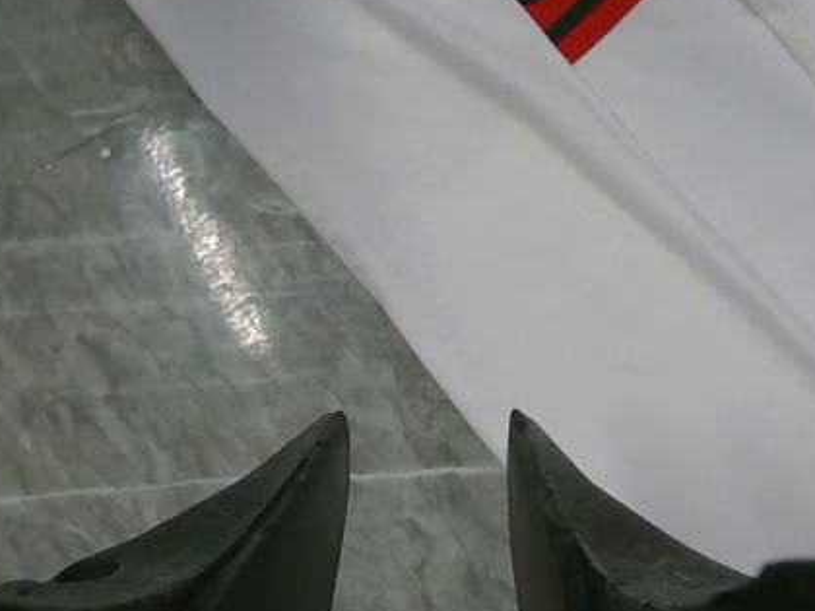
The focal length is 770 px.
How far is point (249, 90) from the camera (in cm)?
30.6
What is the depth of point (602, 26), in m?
0.291
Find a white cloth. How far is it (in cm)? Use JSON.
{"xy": [645, 247], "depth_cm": 28.8}
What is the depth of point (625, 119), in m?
0.290
